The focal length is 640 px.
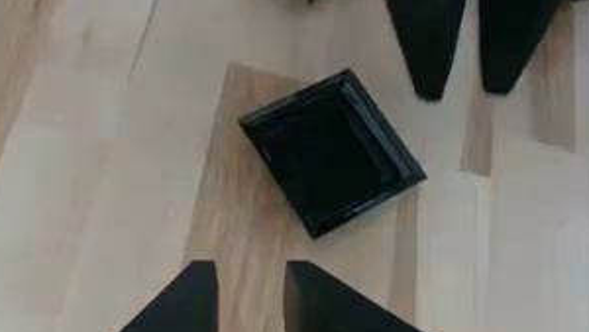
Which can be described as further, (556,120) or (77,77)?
(556,120)

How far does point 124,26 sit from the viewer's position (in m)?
0.302

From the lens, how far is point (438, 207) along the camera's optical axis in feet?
1.006

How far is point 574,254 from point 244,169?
6.23 inches

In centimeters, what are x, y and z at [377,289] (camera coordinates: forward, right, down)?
(28.3, 3.5, 5.4)

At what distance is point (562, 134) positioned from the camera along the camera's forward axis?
1.120 ft

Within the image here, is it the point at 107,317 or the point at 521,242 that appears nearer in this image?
the point at 107,317

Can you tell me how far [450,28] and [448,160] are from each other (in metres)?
0.091

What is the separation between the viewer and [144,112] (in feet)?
0.941

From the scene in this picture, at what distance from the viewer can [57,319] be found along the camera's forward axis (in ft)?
0.792

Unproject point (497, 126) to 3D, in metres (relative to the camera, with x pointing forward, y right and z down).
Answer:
(0.334, 0.098, -0.019)

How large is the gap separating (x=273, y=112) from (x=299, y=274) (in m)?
0.192

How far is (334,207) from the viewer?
28.3 centimetres

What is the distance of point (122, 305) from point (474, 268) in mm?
157

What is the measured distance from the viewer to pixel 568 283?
30.8cm

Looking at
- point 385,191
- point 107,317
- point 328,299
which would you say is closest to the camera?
point 328,299

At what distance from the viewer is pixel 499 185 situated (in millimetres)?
320

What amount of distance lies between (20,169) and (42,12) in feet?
0.270

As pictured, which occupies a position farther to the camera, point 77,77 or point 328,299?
point 77,77

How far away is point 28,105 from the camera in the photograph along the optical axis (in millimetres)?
274

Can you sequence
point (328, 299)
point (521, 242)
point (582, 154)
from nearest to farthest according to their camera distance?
point (328, 299) < point (521, 242) < point (582, 154)

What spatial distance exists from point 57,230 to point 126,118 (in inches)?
2.38

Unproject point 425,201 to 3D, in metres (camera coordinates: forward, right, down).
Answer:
(0.306, 0.059, 0.017)
